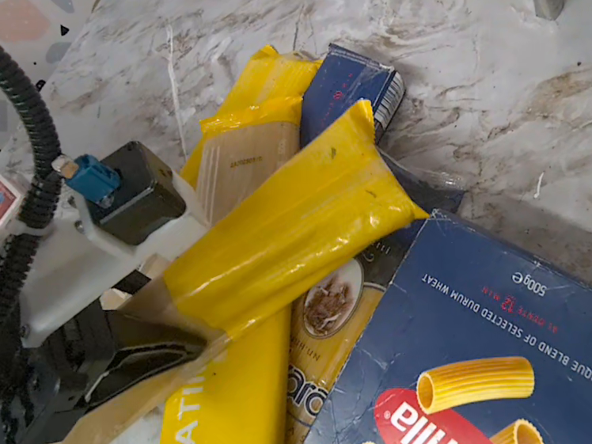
Compute the depth of the surface at (x=323, y=183) in camera coordinates. [cm] Roughly is fine. Answer: 34
Estimate the distance that separates the surface at (x=103, y=358) and the surface at (x=233, y=287). [cm] Roughly is fine. Answer: 8
Which is the far one, the surface at (x=103, y=358) or the surface at (x=553, y=411)? Answer: surface at (x=103, y=358)
Is the surface at (x=210, y=404) or the surface at (x=173, y=132) the nearer one? Answer: surface at (x=210, y=404)
Estimate the camera's range to the surface at (x=351, y=382). [cm] Roughly is fine. Answer: 29
